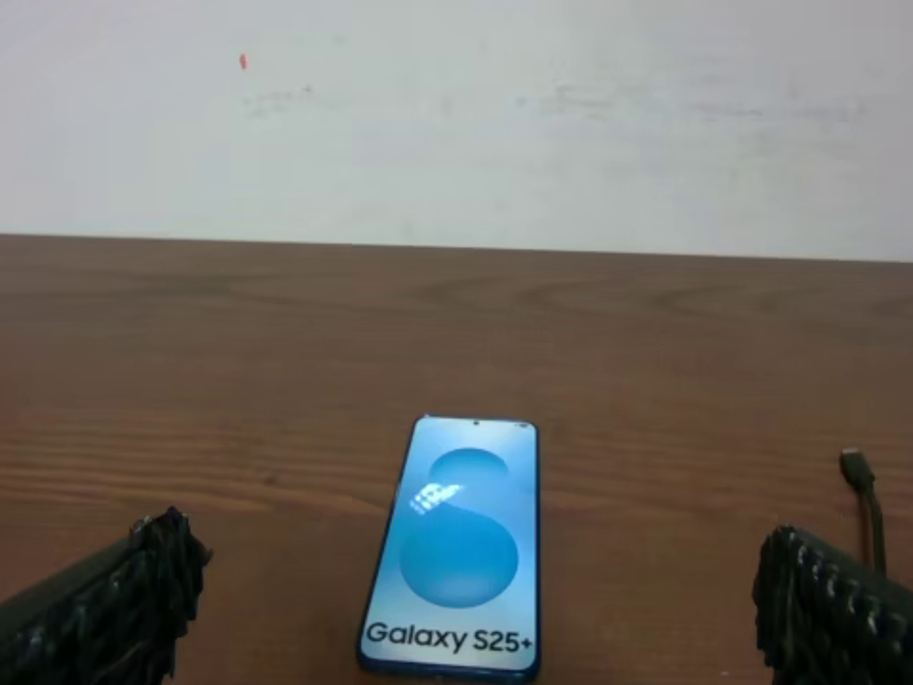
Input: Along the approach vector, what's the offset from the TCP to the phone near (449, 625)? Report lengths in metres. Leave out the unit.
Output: 0.107
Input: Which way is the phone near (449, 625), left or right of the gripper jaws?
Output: left
